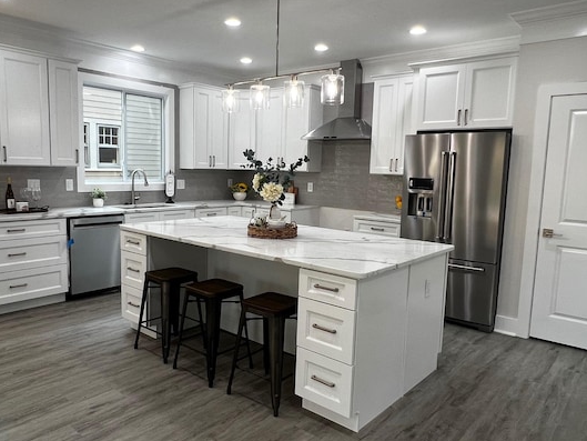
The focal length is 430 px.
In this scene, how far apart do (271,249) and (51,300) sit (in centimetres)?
288

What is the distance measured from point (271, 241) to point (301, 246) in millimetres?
258

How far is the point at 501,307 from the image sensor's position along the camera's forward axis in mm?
3984

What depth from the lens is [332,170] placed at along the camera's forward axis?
227 inches

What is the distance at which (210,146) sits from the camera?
5929 mm

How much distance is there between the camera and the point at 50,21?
4.06m

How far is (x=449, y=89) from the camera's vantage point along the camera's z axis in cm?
412

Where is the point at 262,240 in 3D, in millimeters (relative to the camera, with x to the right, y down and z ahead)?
(-220, 139, 3047)

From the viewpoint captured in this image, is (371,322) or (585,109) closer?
(371,322)

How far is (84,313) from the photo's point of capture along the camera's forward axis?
4.06 meters

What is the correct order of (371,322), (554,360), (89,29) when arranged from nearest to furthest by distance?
(371,322)
(554,360)
(89,29)

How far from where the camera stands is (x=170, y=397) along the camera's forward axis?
2.66 metres

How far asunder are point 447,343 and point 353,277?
195 cm

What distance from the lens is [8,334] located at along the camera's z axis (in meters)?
3.50

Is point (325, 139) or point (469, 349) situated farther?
point (325, 139)

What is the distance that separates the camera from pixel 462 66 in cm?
403

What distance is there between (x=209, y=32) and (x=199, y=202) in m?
2.35

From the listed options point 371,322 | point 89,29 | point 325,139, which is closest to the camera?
point 371,322

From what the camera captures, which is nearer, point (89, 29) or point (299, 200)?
point (89, 29)

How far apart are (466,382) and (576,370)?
0.93 m

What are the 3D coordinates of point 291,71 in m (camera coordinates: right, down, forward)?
(-0.03, -2.06, 6.01)

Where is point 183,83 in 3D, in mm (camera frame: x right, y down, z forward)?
(-1479, -1836, 5786)

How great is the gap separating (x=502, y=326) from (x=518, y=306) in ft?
0.78
